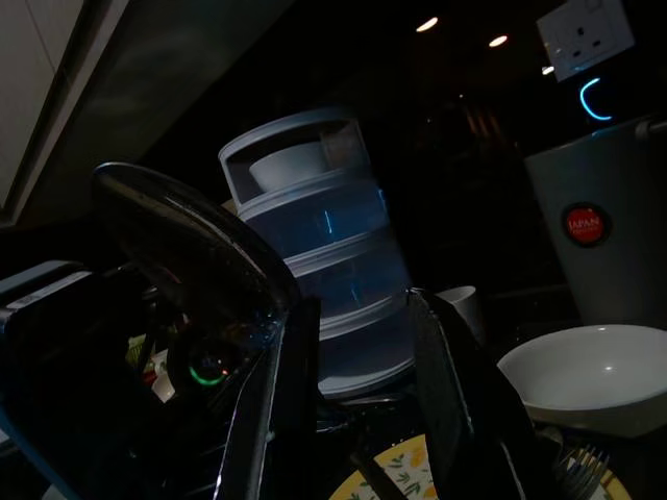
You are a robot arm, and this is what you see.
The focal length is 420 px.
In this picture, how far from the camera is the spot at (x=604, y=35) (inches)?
About 19.3 inches from the camera.
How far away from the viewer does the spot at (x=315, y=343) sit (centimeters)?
It's 8.4 centimeters away.
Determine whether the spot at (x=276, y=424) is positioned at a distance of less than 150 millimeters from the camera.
yep
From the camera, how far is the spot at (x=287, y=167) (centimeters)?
It's roughly 58.1 centimeters from the lens.
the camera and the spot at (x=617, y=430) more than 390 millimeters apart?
nope
